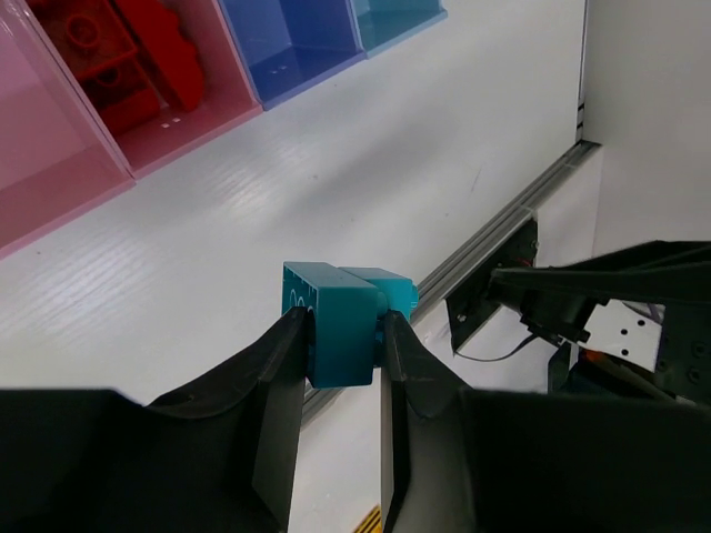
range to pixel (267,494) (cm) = 8.4
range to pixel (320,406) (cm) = 47.6
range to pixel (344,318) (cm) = 13.1
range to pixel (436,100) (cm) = 41.3
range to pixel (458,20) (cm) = 39.2
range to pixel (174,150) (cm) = 20.8
